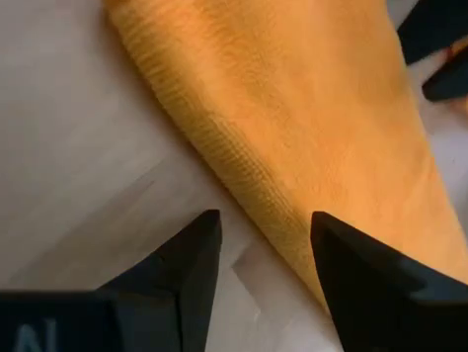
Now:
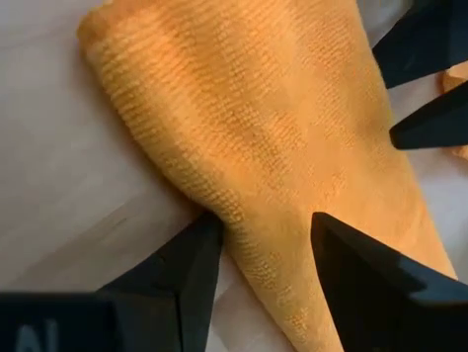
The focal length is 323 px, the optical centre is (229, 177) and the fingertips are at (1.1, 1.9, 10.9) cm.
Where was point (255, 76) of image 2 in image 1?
[273, 37]
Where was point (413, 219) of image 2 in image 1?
[422, 171]
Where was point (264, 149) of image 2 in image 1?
[280, 110]
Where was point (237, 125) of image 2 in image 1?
[256, 87]
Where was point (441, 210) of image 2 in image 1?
[446, 164]
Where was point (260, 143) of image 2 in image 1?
[277, 104]
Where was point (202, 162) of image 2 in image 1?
[226, 123]
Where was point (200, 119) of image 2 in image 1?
[223, 81]
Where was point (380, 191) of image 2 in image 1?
[390, 148]
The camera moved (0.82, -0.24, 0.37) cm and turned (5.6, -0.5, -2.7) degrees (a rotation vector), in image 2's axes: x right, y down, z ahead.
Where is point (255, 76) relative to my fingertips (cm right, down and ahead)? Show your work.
In image 1: (273, 37)
Lens distortion: small
Without the rotation = (273, 37) rotated by (-5.6, 0.5, 2.7) degrees = (280, 75)
Parallax in x = 280 − 255 = 25 px
Pixels from centre = 280 − 229 = 51 px
Depth = (focal length × move right − pixels from centre × move ahead) / parallax = (323 × 0.82 − 51 × 0.37) / 25 = (264.86 − 18.87) / 25 = 245.99 / 25 = 9.8 cm
Right of the camera = (x − centre x) × depth / focal length = (255 − 229) × 9.8 / 323 = 0.8 cm
Down from the camera = (y − centre y) × depth / focal length = (76 − 177) × 9.8 / 323 = -3.1 cm
Offset = (right, down, depth) − fingertips = (0.8, -3.1, 9.8) − (1.1, 1.9, 10.9) = (-0.3, -5.0, -1.1) cm
Between the fingers? no
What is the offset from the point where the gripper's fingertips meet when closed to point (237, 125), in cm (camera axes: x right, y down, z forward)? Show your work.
In image 1: (256, 87)
Lens distortion: small
Without the rotation = (256, 87) rotated by (-5.6, 0.5, 2.7) degrees = (262, 122)
Parallax in x = 262 − 237 = 25 px
Pixels from centre = 262 − 229 = 33 px
Depth = (focal length × move right − pixels from centre × move ahead) / parallax = (323 × 0.82 − 33 × 0.37) / 25 = (264.86 − 12.21) / 25 = 252.65 / 25 = 10.1 cm
Right of the camera = (x − centre x) × depth / focal length = (237 − 229) × 10.1 / 323 = 0.3 cm
Down from the camera = (y − centre y) × depth / focal length = (125 − 177) × 10.1 / 323 = -1.6 cm
Offset = (right, down, depth) − fingertips = (0.3, -1.6, 10.1) − (1.1, 1.9, 10.9) = (-0.8, -3.5, -0.8) cm
Between the fingers? no
